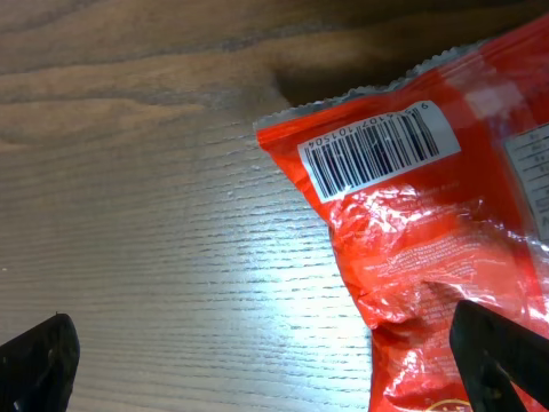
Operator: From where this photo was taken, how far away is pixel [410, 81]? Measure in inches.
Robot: Pixel [410, 81] sits about 4.9 in away.
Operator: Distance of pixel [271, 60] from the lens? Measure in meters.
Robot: Roughly 0.144 m.
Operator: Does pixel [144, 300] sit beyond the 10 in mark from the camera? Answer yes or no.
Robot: No.
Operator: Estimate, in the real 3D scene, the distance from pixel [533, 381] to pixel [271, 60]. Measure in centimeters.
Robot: My estimate is 12.6 cm.
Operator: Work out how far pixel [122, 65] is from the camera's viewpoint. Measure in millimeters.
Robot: Approximately 158 mm.
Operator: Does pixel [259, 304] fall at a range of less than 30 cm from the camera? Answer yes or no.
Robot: Yes.
